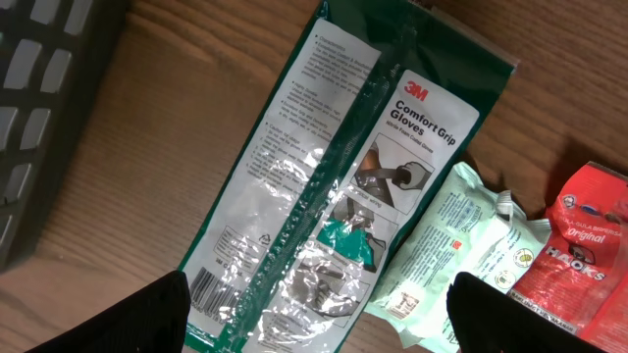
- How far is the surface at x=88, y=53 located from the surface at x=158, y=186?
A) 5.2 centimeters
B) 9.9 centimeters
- B) 9.9 centimeters
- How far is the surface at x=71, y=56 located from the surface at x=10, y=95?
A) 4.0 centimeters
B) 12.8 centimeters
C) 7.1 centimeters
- A) 4.0 centimeters
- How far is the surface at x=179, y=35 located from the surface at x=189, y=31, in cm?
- 0.8 centimeters
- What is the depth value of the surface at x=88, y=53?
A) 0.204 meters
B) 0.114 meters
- A) 0.204 meters
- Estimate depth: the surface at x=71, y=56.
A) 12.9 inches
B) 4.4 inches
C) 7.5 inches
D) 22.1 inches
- C) 7.5 inches
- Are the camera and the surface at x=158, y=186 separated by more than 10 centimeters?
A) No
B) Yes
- B) Yes
